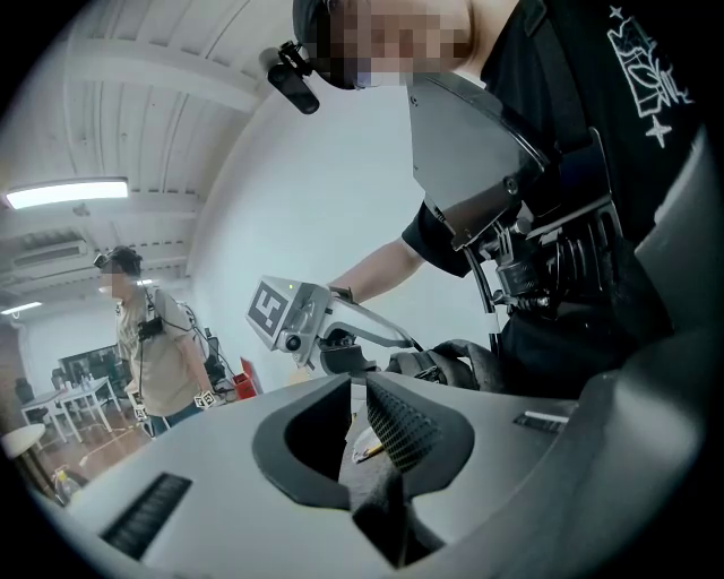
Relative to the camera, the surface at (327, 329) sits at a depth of 18.9 cm.
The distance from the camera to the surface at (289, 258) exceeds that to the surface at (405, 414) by 80.9 cm.
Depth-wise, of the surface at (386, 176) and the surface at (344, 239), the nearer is the surface at (386, 176).
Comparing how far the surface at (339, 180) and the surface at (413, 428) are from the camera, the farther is the surface at (339, 180).
